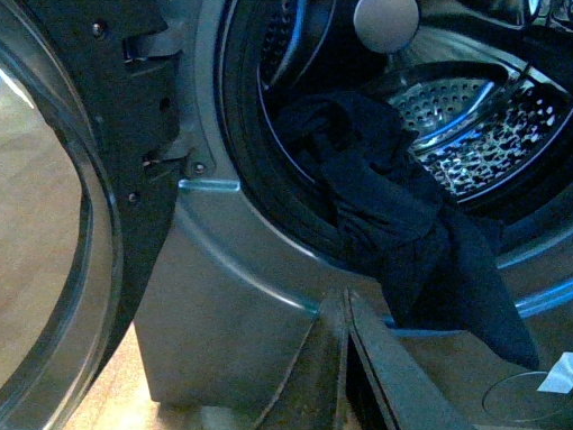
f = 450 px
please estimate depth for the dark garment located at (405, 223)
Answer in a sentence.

Seen from the camera, the dark garment located at (405, 223) lies at a depth of 42.2 cm.

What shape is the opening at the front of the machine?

The opening is round.

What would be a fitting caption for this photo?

Dark cloth hanging out of an open washer

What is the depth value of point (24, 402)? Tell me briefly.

The depth of point (24, 402) is 27.6 cm.

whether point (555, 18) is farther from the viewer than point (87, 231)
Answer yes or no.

Yes

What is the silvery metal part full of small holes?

A washing machine drum

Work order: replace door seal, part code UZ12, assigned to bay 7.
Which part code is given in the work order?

UZ12

